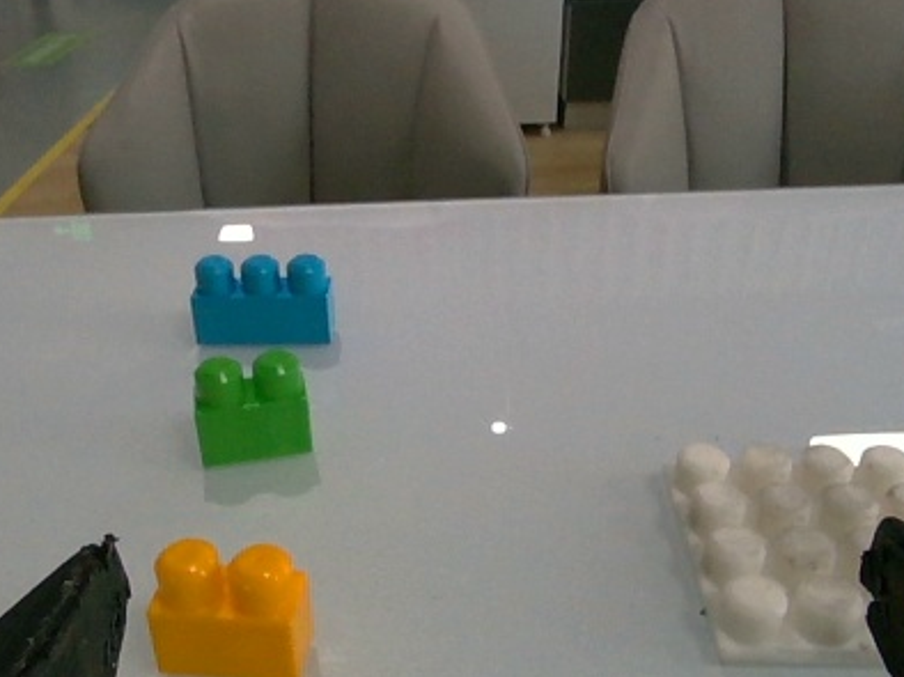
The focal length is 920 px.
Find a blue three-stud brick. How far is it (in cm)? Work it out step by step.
Pixel: (253, 310)
Opposite edges: (191, 300), (331, 300)
Span in the image = 331 - 191 = 140 px
Real span ≈ 9.6 cm
Distance from the camera = focal length · real span / span in the image = 920 · 9.6 / 140 = 63.1 cm
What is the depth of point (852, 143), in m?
1.040
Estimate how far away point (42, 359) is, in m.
0.648
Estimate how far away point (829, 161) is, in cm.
105.3
